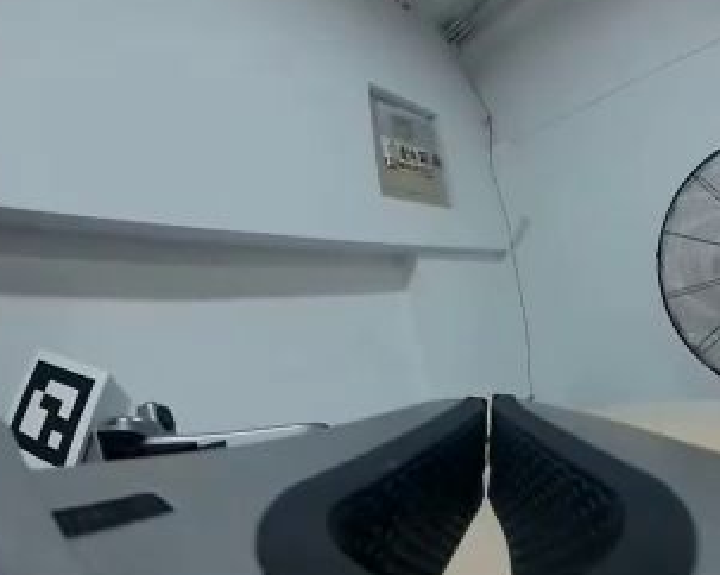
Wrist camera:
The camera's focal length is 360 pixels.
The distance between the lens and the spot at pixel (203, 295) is 111 centimetres.
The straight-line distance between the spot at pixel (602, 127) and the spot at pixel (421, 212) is 111 centimetres.
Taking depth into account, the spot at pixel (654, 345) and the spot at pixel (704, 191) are 96 centimetres apart.
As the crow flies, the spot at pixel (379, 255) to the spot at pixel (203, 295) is 71 centimetres.
